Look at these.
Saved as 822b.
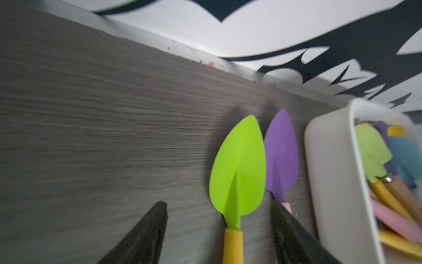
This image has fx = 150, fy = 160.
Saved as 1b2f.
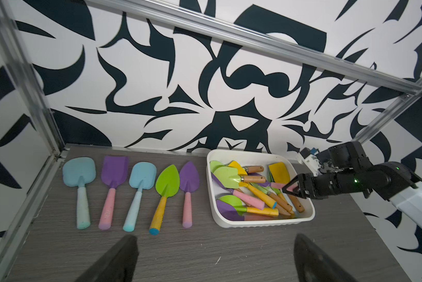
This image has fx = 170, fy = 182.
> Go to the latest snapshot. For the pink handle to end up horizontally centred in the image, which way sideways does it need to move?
Right.
